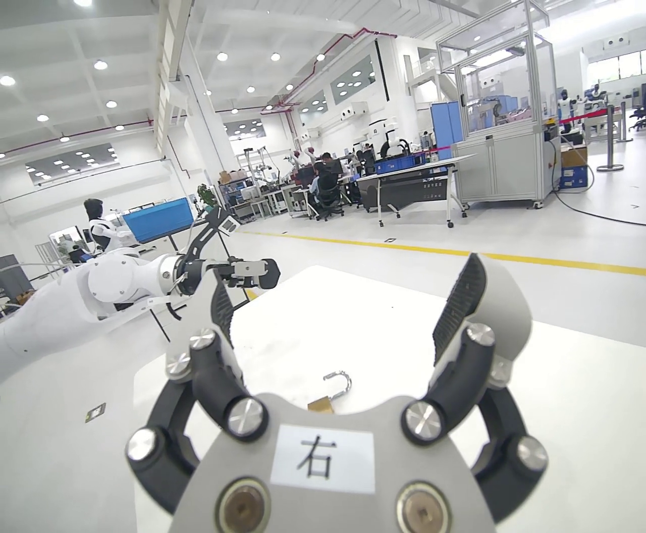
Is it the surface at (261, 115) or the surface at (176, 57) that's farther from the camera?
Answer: I think the surface at (261, 115).
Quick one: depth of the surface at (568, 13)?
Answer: Depth: 3.60 m.
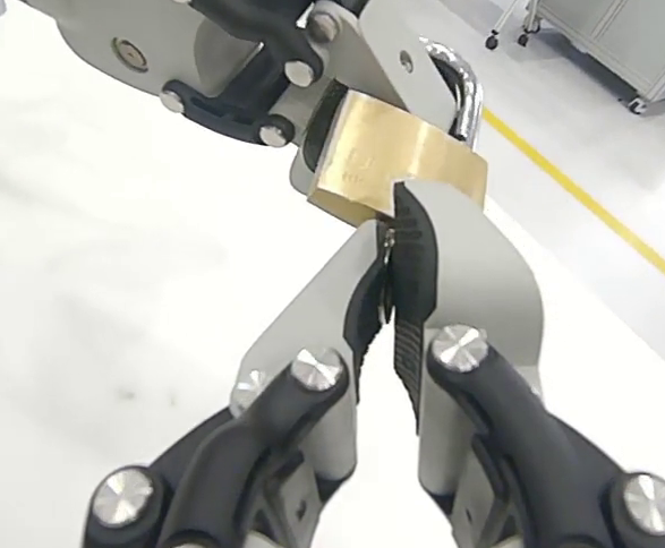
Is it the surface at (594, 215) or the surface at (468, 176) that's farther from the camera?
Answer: I think the surface at (594, 215).
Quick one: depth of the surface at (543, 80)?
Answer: Depth: 2.61 m.
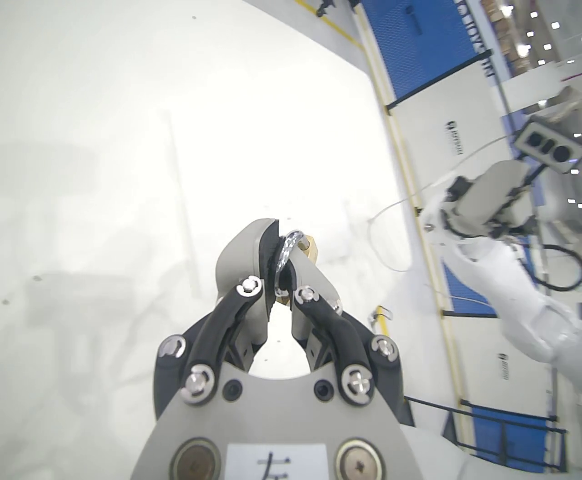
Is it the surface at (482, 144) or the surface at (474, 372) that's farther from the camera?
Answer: I think the surface at (474, 372).
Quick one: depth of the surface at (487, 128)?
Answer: Depth: 2.15 m.
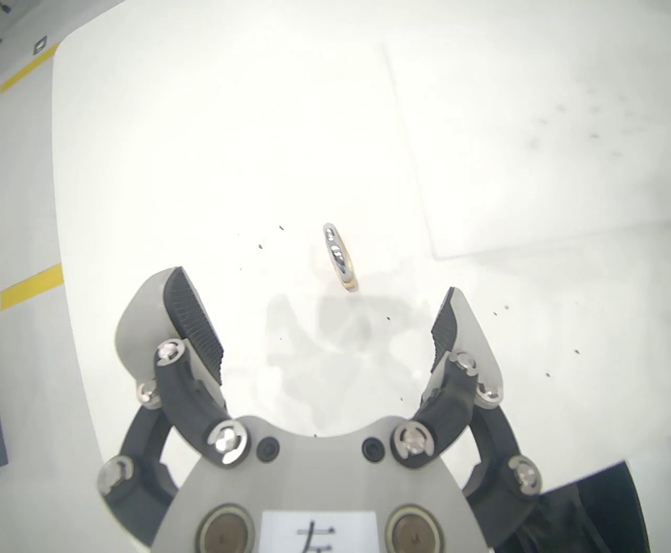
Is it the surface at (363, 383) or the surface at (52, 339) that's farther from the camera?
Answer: I think the surface at (52, 339).
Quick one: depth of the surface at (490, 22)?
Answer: Depth: 0.20 m.
